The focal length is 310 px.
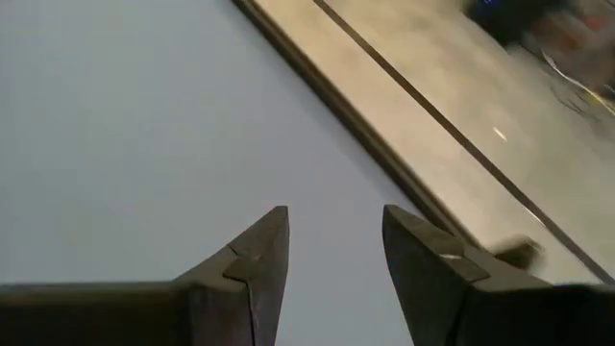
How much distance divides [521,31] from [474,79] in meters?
0.787

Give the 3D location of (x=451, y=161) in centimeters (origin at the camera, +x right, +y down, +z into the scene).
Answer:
(75.6, -4.9, 161.3)

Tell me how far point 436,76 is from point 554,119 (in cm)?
87.5

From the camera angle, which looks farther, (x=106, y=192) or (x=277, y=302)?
(x=106, y=192)

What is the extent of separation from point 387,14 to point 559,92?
1.362m

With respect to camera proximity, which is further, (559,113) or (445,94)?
(559,113)

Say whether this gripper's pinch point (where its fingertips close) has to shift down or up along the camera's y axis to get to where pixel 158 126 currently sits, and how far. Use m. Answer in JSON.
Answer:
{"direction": "up", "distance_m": 0.067}

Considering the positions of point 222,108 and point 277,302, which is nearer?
point 277,302

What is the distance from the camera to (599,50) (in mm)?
2314

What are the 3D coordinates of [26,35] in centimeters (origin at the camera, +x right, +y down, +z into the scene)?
(-31.2, -15.2, 34.6)

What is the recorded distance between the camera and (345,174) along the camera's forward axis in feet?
1.189

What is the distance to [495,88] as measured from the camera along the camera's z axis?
2.034 metres

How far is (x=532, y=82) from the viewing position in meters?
2.196

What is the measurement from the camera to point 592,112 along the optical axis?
7.197 ft

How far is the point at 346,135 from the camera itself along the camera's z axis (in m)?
0.390

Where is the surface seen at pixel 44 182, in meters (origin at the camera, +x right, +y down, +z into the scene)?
(-0.235, 0.010, 0.278)

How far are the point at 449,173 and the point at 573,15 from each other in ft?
6.115

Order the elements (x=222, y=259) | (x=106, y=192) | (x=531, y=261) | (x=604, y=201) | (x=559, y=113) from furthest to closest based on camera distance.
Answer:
1. (x=559, y=113)
2. (x=604, y=201)
3. (x=531, y=261)
4. (x=106, y=192)
5. (x=222, y=259)

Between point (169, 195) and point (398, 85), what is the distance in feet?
5.644

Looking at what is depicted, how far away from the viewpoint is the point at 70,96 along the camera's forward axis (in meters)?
0.324

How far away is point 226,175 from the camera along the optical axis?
0.325 m

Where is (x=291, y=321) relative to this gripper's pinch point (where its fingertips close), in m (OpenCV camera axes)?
(-0.023, 0.113, 0.164)

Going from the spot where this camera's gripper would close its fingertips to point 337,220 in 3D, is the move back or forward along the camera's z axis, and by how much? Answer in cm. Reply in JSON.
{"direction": "forward", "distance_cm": 22.2}

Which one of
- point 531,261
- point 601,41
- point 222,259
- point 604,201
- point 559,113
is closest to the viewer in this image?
point 222,259

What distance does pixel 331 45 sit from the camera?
1814mm

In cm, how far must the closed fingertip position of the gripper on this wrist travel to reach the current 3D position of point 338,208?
23.2

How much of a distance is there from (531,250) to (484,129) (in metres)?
1.711
